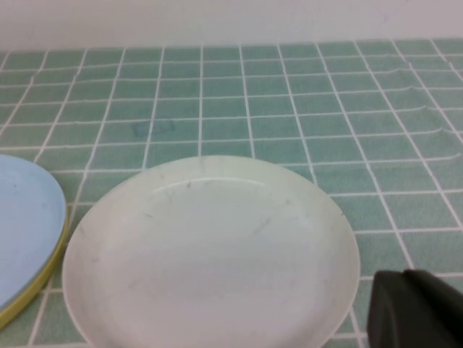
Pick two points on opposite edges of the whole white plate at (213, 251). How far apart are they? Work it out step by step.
True size: about 19.7 cm
Edges: (66, 251), (357, 251)
Apparent size = 357 - 66 = 291 px
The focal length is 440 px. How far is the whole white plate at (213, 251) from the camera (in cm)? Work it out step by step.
Distance from the camera = focal length * true size / apparent size = 440 * 19.7 / 291 = 29.8 cm
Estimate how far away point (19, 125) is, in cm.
45.3
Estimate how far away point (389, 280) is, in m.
0.10
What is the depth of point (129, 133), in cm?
44.2
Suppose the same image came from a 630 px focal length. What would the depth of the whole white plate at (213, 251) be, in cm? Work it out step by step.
Distance from the camera = focal length * true size / apparent size = 630 * 19.7 / 291 = 42.6 cm
